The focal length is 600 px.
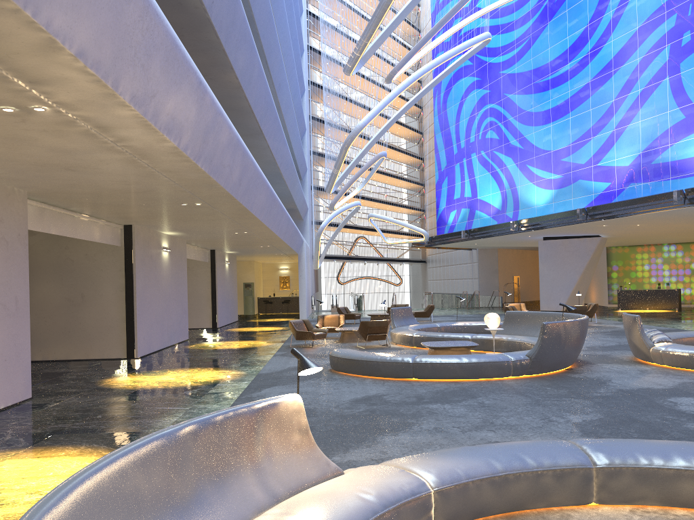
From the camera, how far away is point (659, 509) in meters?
4.51

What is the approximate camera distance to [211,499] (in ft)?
11.0

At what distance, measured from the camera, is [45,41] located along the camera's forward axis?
4071mm

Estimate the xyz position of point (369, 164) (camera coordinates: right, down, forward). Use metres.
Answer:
(1.09, -5.74, 29.62)

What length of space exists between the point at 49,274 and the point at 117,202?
518 centimetres

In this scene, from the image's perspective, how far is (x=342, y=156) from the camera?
2446cm

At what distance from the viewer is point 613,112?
25.7 m

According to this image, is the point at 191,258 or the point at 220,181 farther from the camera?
the point at 191,258

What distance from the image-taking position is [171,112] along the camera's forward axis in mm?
6555

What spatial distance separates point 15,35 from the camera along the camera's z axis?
13.0 ft

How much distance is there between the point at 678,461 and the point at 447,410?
3.89 m

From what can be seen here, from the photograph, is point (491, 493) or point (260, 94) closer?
point (491, 493)

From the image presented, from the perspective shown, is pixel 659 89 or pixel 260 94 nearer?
pixel 260 94

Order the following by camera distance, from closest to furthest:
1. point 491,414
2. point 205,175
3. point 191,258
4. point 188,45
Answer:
point 491,414, point 205,175, point 188,45, point 191,258

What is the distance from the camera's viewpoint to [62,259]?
15351mm

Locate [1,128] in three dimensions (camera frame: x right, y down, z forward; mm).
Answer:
(-3551, -1564, 6166)

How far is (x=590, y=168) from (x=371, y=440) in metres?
24.0

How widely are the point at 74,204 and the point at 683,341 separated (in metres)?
13.5

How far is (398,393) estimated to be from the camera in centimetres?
957

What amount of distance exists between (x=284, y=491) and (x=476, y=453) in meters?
1.59

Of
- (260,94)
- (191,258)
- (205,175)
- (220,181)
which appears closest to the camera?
(205,175)

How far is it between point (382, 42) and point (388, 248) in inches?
1353

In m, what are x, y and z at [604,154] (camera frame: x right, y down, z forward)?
(11.25, -5.54, 26.29)
